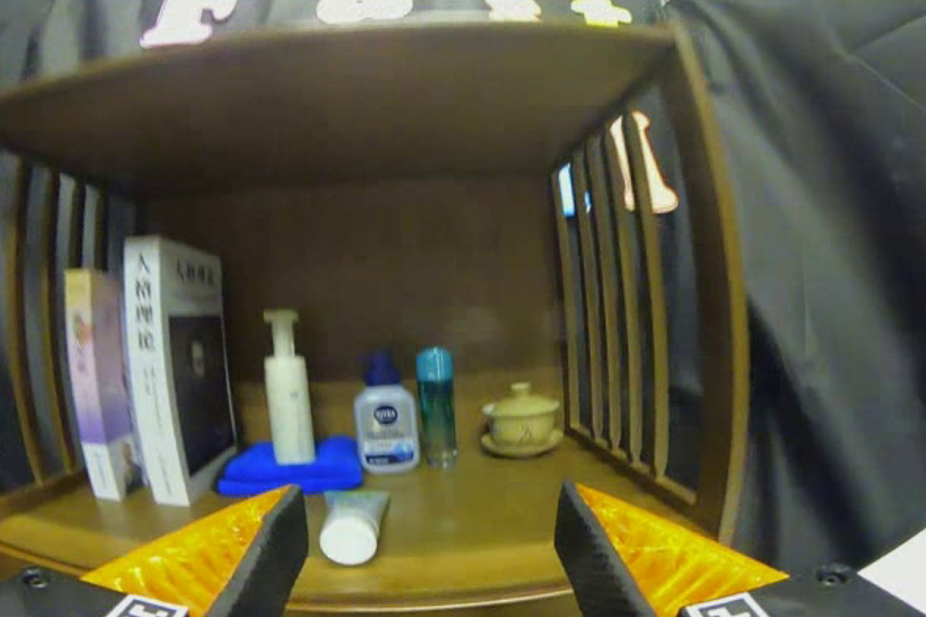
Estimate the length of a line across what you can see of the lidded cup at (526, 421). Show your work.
Actual span ≈ 8.1 cm
Edge pixels: (484, 421), (561, 421)
Span in pixels = 561 - 484 = 77 px
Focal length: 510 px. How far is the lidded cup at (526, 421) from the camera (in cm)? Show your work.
Distance from the camera = focal length × actual span / span in pixels = 510 × 8.1 / 77 = 53.6 cm
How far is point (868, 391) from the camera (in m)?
0.664
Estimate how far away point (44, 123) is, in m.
0.313
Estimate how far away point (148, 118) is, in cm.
35.5
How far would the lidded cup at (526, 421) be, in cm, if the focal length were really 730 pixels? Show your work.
Distance from the camera = focal length × actual span / span in pixels = 730 × 8.1 / 77 = 76.8 cm
